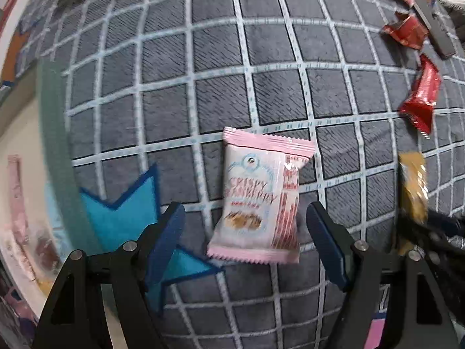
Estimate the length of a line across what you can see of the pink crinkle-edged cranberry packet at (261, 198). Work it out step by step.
Physical size ~ 4.3 cm
Opposite edges: (223, 193), (298, 203)
Size in pixels = sqrt((298 - 223)**2 + (203 - 193)**2) = 76 px
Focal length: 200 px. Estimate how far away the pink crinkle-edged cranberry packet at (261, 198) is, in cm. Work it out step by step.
Depth = focal length * physical size / size in pixels = 200 * 4.3 / 76 = 11.3 cm
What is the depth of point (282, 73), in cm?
13.2
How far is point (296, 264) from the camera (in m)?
0.130
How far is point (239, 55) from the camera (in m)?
0.129
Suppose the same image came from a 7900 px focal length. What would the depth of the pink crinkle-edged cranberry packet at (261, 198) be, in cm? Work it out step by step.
Depth = focal length * physical size / size in pixels = 7900 * 4.3 / 76 = 447.0 cm
